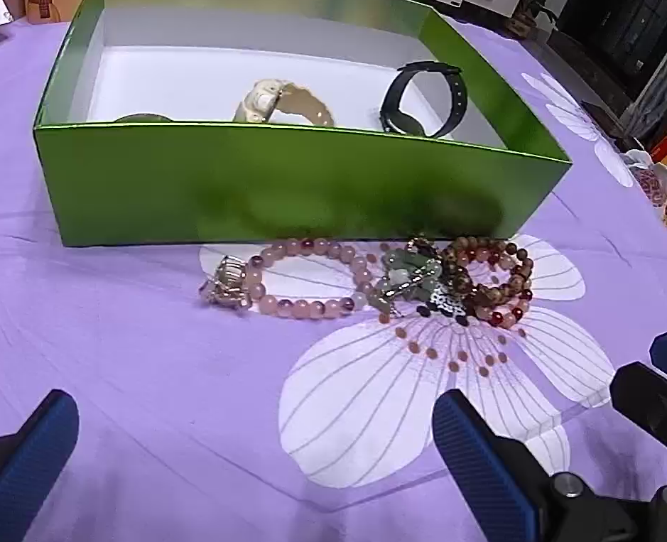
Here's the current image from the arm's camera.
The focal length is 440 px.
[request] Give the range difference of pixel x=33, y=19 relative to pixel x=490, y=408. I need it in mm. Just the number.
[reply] 71
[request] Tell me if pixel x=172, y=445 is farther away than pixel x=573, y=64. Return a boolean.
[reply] False
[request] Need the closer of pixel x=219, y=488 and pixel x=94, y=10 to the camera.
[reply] pixel x=219, y=488
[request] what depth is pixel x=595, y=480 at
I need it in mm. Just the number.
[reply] 201
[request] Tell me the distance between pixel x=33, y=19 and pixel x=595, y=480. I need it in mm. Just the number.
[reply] 554
